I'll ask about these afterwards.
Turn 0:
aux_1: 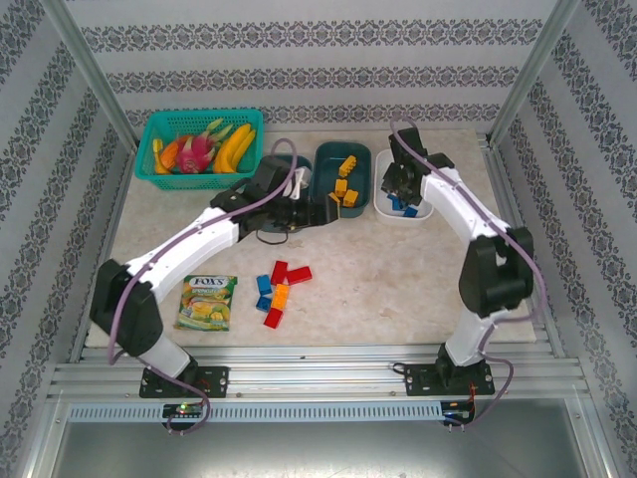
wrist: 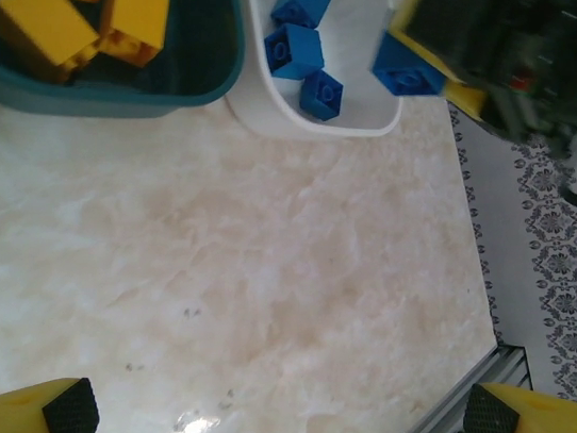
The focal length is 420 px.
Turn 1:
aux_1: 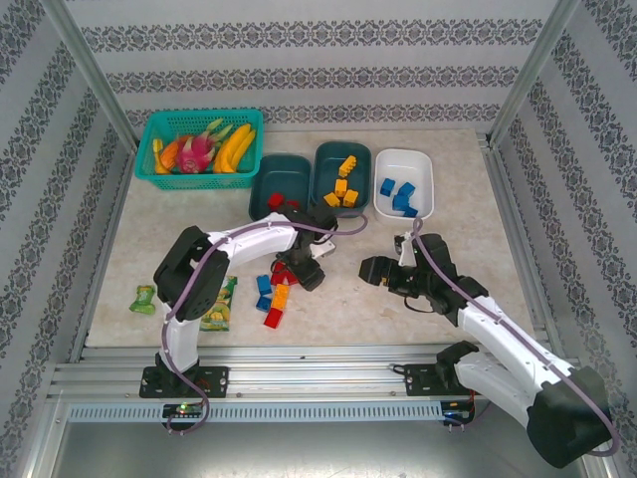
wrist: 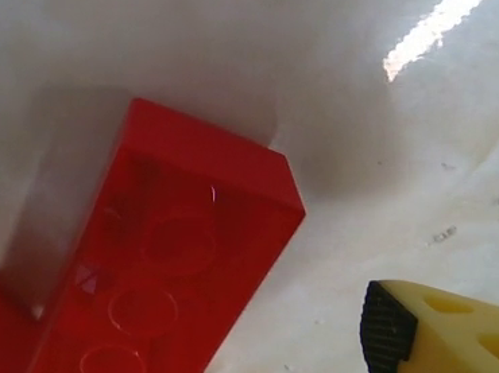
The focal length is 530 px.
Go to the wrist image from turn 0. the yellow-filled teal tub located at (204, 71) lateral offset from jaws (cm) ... left by 5.3
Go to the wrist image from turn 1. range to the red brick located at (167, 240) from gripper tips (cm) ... 1.4
